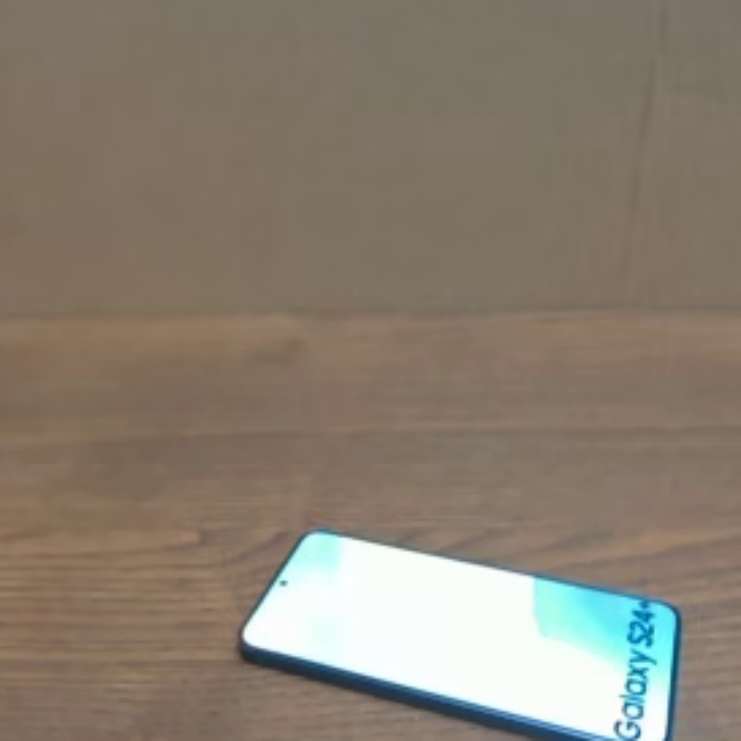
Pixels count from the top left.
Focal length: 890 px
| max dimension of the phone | 16 cm |
